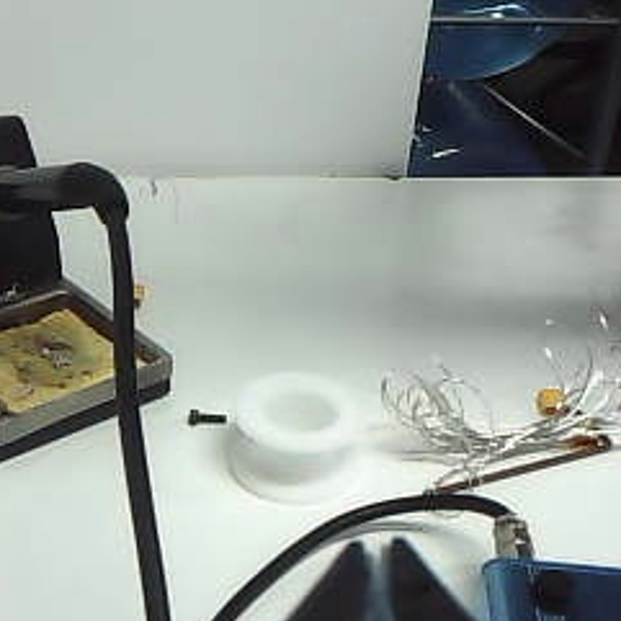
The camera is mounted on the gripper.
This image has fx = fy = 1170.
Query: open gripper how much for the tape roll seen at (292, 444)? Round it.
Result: 0.04m
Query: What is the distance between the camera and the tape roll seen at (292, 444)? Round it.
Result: 0.39m
